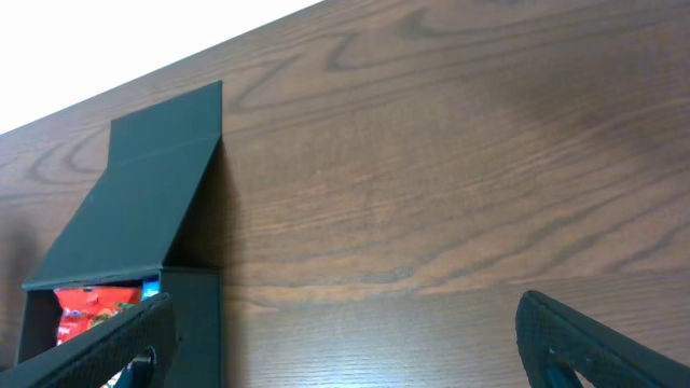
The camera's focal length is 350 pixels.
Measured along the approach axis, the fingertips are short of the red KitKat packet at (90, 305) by 22.4 cm.
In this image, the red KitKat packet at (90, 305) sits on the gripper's left.
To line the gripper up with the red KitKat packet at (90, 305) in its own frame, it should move 28.1 cm left and 20.3 cm down.
